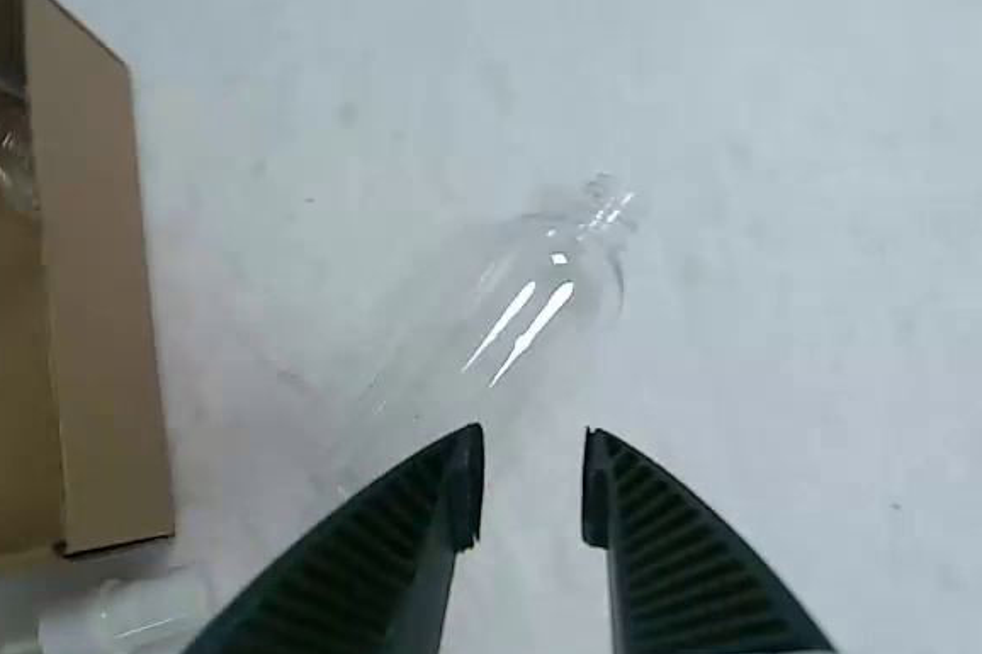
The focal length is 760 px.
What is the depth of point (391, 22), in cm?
25.9
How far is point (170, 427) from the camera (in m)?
0.24
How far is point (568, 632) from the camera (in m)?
0.22
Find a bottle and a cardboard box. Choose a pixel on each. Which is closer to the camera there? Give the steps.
Bottle: pixel (505, 320), depth ≈ 23.8 cm
Cardboard box: pixel (73, 469), depth ≈ 19.6 cm
Compare the depths: 19.6 < 23.8
Closer: cardboard box
